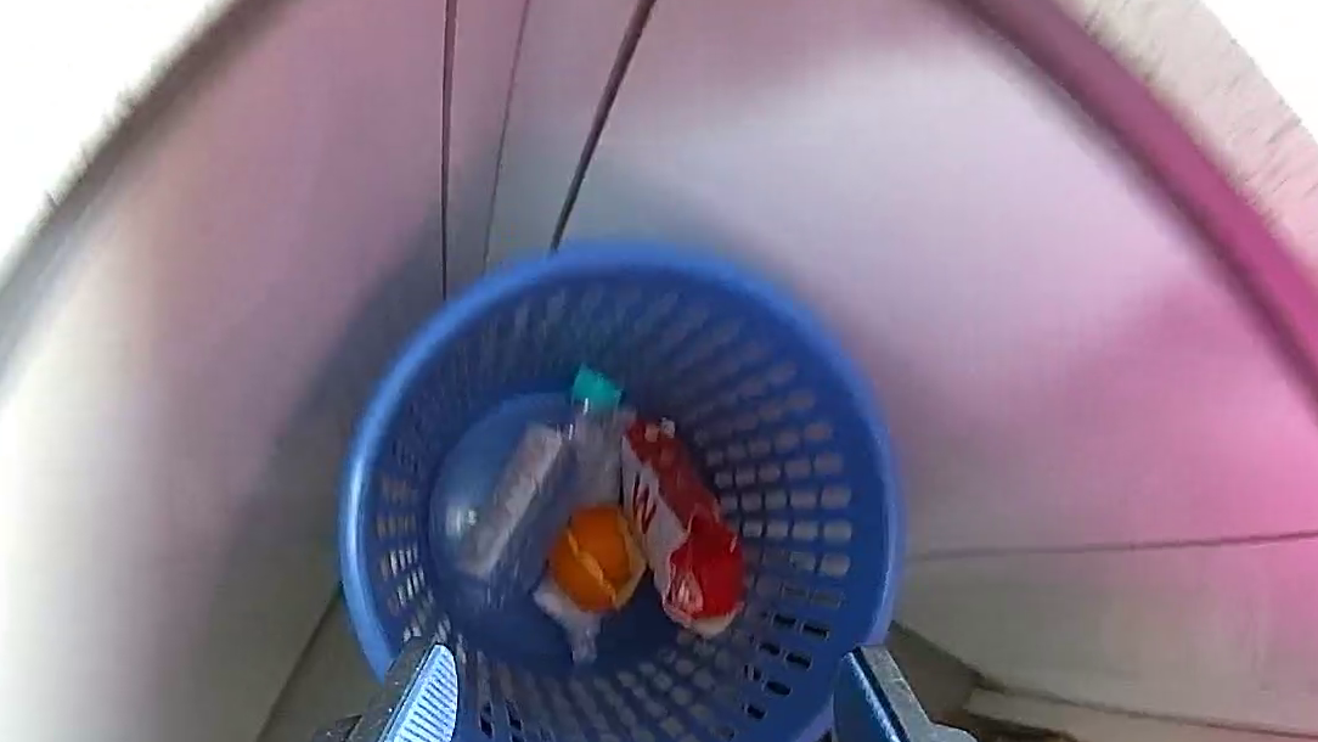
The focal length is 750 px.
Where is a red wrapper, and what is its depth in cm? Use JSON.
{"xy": [686, 535], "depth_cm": 44.4}
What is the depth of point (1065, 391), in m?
0.289
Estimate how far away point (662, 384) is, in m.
0.446
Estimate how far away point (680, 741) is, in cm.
36.5
